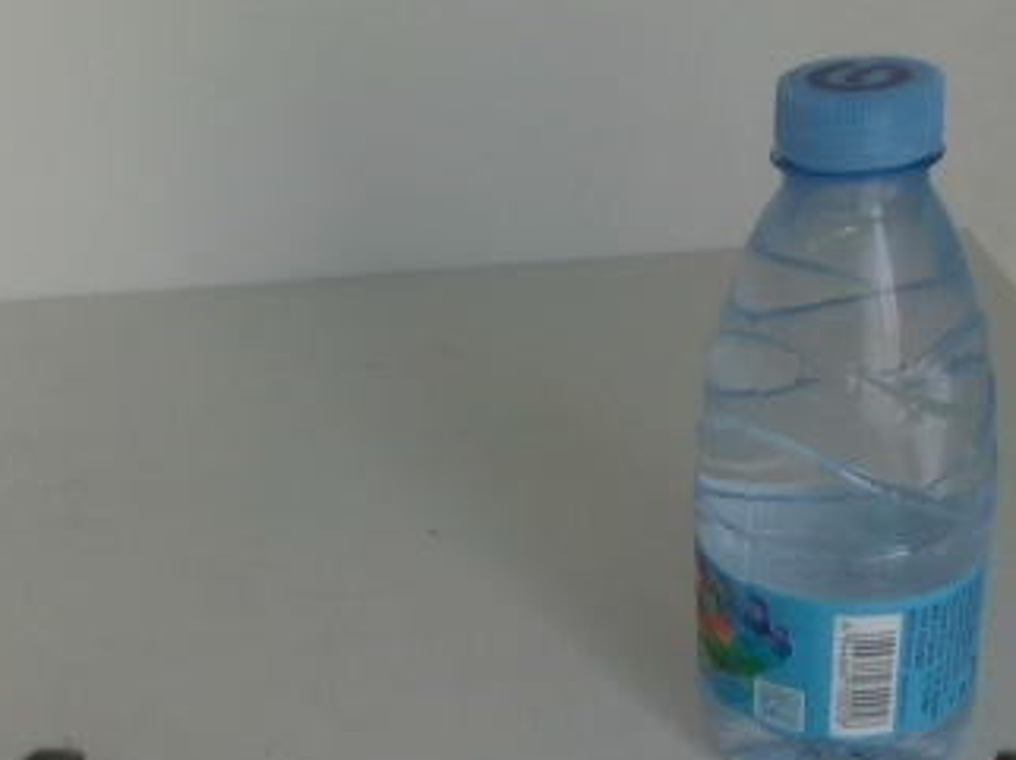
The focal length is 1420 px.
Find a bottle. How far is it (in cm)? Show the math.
Location: (847, 436)
Edge pixels: (698, 428), (995, 428)
Apparent size = 995 - 698 = 297 px
True size ≈ 6.2 cm
Distance from the camera = focal length * true size / apparent size = 1420 * 6.2 / 297 = 29.6 cm
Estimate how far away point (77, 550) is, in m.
0.465
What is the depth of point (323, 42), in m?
0.586
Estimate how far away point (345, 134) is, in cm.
60.7
